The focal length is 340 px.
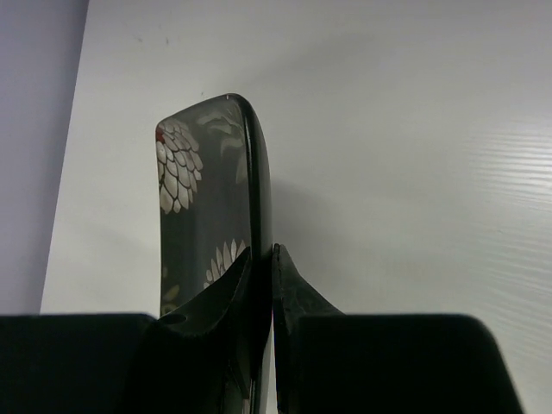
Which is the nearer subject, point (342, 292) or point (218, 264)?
point (218, 264)

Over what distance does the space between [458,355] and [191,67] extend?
0.408m

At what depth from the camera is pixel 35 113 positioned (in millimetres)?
478

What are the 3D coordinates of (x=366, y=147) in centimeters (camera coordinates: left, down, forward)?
(-7.2, -5.1, 27.7)

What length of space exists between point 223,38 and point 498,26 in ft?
0.829

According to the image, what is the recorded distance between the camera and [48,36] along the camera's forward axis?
1.534 ft

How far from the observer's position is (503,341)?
22.3 centimetres

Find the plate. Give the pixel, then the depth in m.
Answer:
(207, 172), 0.199 m

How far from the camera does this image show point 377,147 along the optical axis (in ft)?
0.893

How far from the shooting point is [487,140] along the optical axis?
0.234 meters

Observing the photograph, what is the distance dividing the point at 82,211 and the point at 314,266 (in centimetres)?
35.4

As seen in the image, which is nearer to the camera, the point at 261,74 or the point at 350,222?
the point at 350,222

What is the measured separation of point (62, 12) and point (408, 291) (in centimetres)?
56.8

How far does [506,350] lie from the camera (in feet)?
0.728

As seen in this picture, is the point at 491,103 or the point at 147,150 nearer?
the point at 491,103

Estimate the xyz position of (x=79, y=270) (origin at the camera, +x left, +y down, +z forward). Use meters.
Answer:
(0.273, 0.084, 0.466)

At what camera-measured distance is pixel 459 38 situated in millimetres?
247

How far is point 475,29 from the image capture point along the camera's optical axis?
242 mm
